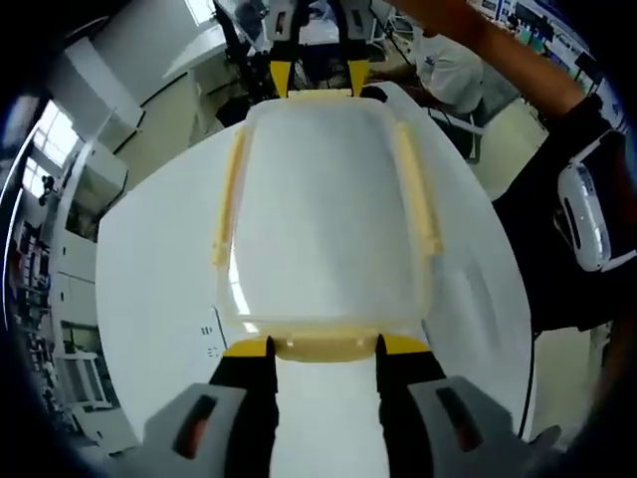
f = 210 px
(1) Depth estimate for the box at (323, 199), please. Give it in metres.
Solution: I'd say 0.144 m.
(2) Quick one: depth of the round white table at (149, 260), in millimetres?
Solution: Somewhere near 377 mm.
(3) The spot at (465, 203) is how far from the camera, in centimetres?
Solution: Looks like 32.5 cm.
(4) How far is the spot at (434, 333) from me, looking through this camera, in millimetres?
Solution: Around 271 mm.
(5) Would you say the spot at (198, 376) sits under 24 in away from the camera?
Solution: Yes
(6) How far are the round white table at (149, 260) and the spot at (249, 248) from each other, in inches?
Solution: 17.5 in
